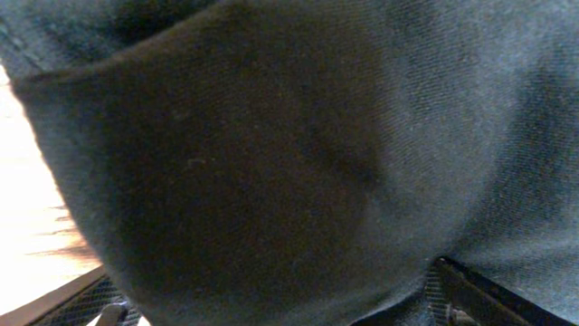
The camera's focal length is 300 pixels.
1. What's the fingertip-to-target distance if the target is the black cloth seen at 296,145? I need it in cm.
4.1 cm
